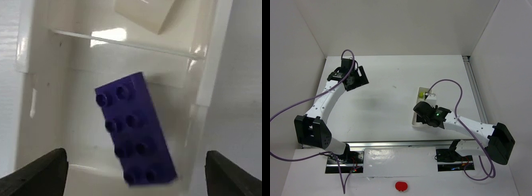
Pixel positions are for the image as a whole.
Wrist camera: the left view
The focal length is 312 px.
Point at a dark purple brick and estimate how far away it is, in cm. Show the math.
Pixel: (134, 139)
Edges: (117, 80), (153, 185)
Span in the image = √((153 - 117)² + (185 - 80)²) = 111 px
True span ≈ 5.9 cm
Distance = focal length · true span / span in the image = 312 · 5.9 / 111 = 16.6 cm
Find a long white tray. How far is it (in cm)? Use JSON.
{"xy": [38, 99], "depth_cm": 17.9}
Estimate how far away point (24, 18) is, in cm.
15.5
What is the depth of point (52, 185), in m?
0.130
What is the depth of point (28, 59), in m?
0.157
